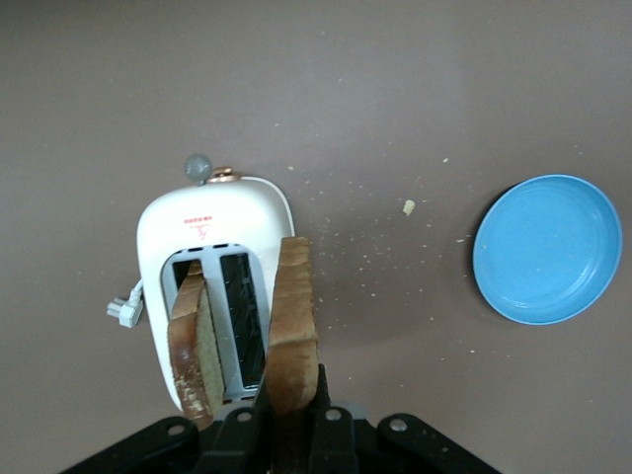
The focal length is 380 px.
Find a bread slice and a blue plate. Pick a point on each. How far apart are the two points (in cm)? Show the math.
Bread slice: at (194, 355), depth ≈ 26.9 cm
Blue plate: at (547, 244), depth ≈ 50.6 cm
Gap across the image ≈ 40.0 cm
Depth gap = 50.6 − 26.9 = 23.7 cm
Straight-line distance = √(gap across the image² + depth gap²) = √(40.0² + 23.7²) = 46.5 cm
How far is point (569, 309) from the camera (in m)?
0.513
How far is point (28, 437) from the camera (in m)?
0.521
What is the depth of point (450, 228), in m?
0.501
